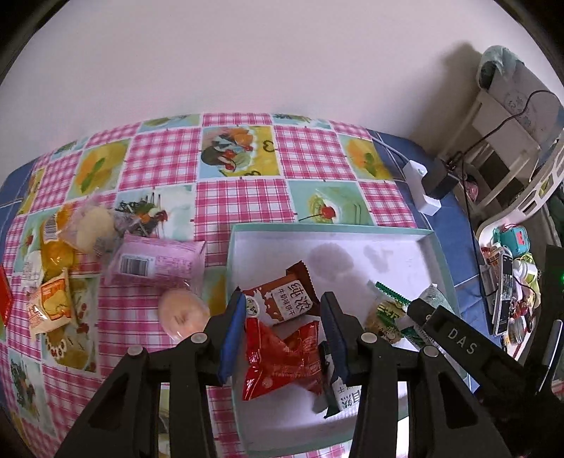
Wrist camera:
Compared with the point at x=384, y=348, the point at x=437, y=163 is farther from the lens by 0.22 metres.
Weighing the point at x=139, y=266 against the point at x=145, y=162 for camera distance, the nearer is the point at x=139, y=266.
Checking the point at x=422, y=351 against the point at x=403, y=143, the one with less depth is the point at x=422, y=351.
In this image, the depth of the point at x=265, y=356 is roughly 0.15 metres.
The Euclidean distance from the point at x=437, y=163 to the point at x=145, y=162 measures 0.47 metres.
